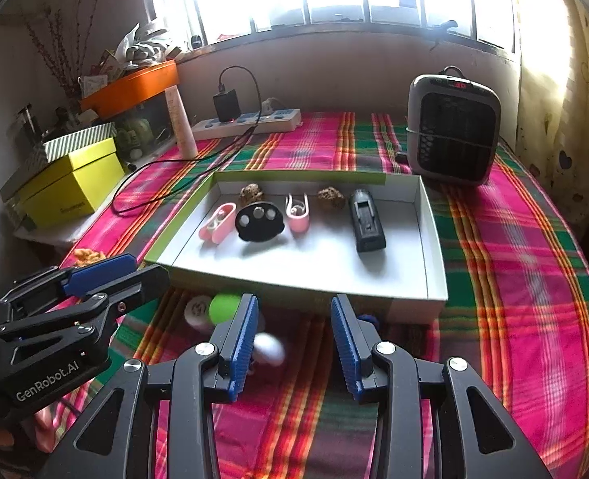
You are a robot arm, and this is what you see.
Q1. Which one is more distant from the lens: the spot at pixel (417, 212) or the small white ball at (269, 348)? Answer in a sentence.
A1. The spot at pixel (417, 212) lies farther out.

Q2. Depth reading at the black disc at (260, 220)? Tell me briefly.
A2. Maybe 23.3 centimetres.

Q3. In this image, which is closer: the green ball at (224, 307) or the grey heater at (453, 130)? Tell me briefly.
A3. The green ball, I think.

Q4. What is the direct line distance between the white tray at (314, 291) and the green ball at (224, 307)? Answer in a sentence.
A4. I get 6.1 centimetres.

Q5. Distance of the spot at pixel (278, 45) from the lens? Answer in a sentence.
A5. It's about 45.8 centimetres away.

Q6. Where along the depth axis is the spot at pixel (428, 300), counting from the camera? Tell me briefly.
A6. Roughly 13.3 centimetres.

Q7. I'd like the distance from the camera to the white tray at (314, 291). Answer in a sentence.
A7. I'd say 15.2 centimetres.

Q8. Give the depth of the spot at pixel (314, 231) relative to the camera. Tell me briefly.
A8. Maybe 23.7 centimetres.

